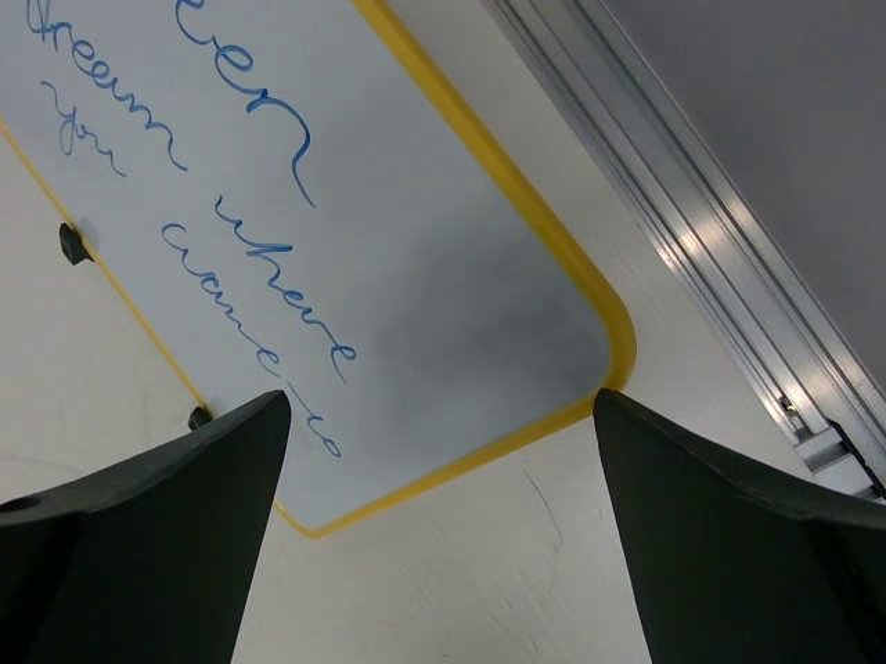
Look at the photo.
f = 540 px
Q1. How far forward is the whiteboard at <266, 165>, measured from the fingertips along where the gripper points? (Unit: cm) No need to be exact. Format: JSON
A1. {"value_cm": 9}

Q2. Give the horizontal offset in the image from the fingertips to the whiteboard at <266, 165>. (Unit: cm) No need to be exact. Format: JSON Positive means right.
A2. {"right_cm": -6}

